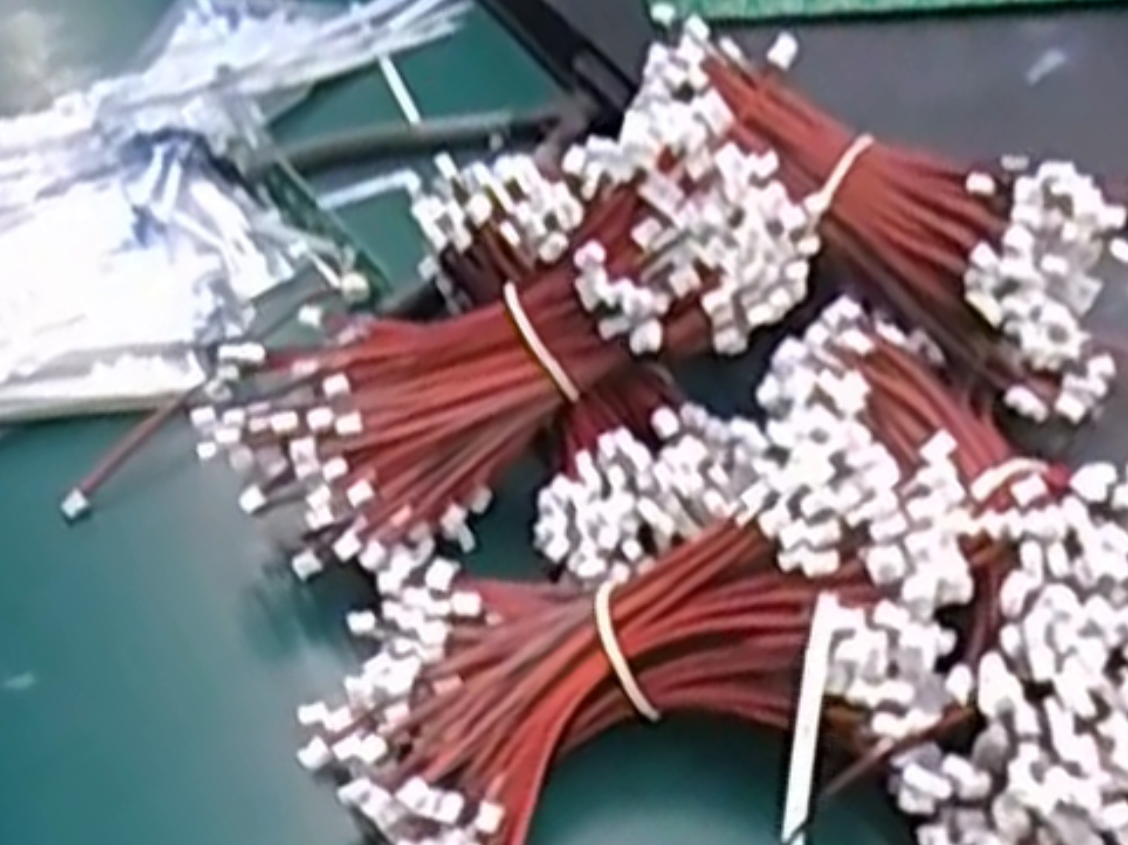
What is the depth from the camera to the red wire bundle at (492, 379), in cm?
49.7
